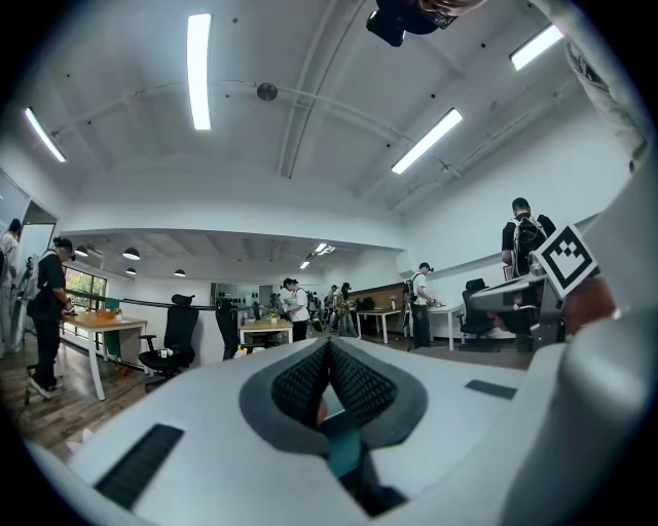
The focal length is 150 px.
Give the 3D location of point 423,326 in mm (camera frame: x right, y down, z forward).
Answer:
(1647, 1126, 2337)

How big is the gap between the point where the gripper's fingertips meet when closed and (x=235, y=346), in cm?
198.4

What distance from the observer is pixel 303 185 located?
2.799 meters

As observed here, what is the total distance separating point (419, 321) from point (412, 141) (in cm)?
282.1

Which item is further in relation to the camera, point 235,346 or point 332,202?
point 332,202

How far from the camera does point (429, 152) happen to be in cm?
206.1

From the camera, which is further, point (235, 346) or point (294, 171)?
point (294, 171)

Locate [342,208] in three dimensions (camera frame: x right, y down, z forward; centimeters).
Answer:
(29.8, -108.4, 303.2)

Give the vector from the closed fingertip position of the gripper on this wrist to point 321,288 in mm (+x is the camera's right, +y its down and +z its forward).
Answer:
(-268, 961, 5710)

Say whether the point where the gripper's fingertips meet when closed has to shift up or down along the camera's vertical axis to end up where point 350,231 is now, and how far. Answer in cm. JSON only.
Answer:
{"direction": "up", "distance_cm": 63.1}

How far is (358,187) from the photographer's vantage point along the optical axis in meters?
3.234

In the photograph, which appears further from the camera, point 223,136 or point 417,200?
point 417,200

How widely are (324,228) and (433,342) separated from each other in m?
3.255

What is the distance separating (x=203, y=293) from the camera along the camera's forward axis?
470.0cm

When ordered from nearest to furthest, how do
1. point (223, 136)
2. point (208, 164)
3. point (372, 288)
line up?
point (223, 136) < point (208, 164) < point (372, 288)

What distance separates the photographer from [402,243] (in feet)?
11.289

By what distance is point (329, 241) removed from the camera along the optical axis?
110.79 inches

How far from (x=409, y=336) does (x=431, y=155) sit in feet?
13.172

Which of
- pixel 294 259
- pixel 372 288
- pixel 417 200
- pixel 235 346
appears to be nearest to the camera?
pixel 235 346

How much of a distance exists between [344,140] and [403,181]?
60.38 inches

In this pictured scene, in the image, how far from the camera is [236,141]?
194.8 cm

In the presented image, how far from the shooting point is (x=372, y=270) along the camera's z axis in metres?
4.892

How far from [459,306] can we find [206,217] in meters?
4.449

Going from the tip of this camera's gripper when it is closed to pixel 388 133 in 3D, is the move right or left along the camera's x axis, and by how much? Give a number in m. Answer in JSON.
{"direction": "right", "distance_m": 0.905}

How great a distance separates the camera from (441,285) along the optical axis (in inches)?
109.95

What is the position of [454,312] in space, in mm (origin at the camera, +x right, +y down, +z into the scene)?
(2512, 1020, 2492)

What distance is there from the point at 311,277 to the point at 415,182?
450.4 centimetres
